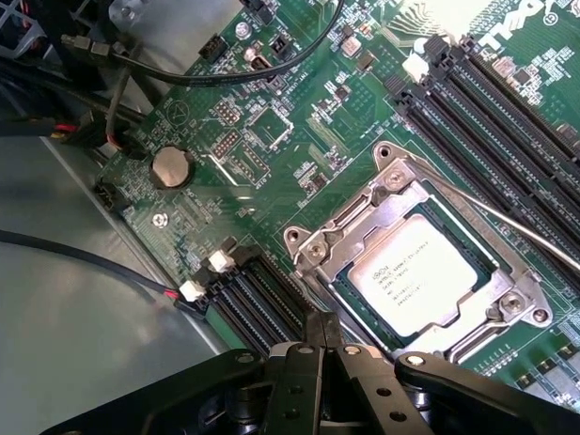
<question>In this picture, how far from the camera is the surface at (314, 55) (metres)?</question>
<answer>I'd estimate 0.168 metres.</answer>
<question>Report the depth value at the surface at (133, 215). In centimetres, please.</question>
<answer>The surface at (133, 215) sits about 19.3 centimetres away.</answer>
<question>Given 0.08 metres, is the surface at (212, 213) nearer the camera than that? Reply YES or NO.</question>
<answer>NO</answer>
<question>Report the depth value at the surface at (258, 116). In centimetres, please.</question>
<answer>Depth: 17.6 centimetres.</answer>
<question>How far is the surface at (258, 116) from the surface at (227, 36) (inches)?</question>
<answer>Roughly 1.7 inches in a straight line.</answer>
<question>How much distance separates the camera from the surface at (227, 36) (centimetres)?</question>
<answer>Its depth is about 17.8 centimetres.</answer>
